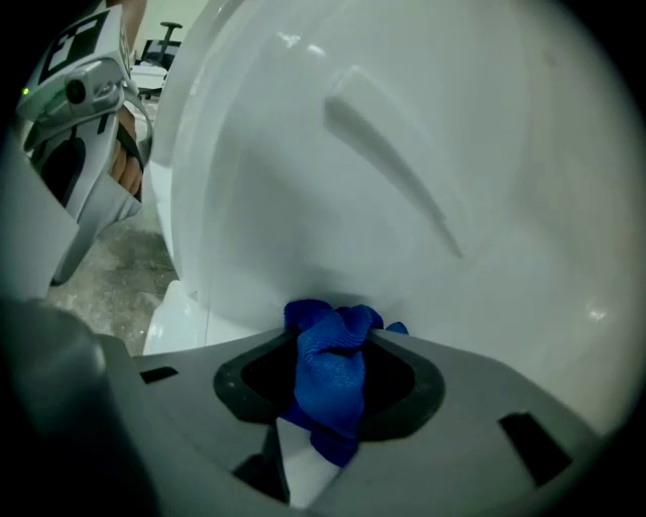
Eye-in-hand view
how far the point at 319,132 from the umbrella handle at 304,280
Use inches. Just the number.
not in the image
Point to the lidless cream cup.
not visible
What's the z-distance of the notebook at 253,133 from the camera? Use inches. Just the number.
not in view
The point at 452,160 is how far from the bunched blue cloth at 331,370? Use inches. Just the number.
5.5
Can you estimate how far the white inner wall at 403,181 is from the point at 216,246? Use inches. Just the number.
4.3
